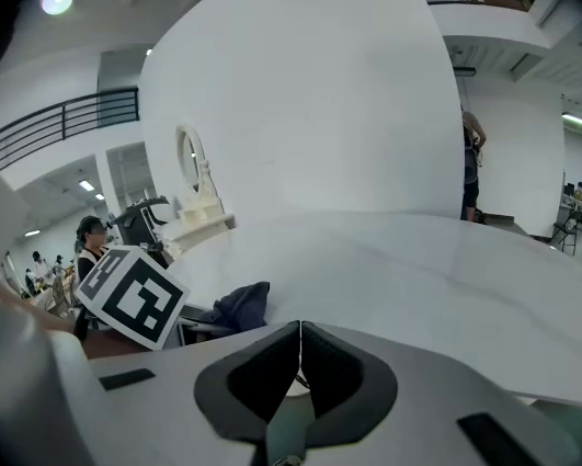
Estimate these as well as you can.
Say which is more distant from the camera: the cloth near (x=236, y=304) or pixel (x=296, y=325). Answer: The cloth near (x=236, y=304)
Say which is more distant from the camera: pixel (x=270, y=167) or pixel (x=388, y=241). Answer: Pixel (x=270, y=167)
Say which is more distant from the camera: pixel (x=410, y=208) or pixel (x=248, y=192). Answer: Pixel (x=248, y=192)
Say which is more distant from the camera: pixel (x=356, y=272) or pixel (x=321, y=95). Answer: Pixel (x=321, y=95)
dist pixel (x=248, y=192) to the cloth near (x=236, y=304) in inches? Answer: 33.7in
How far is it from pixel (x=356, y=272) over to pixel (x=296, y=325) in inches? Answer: 8.7in
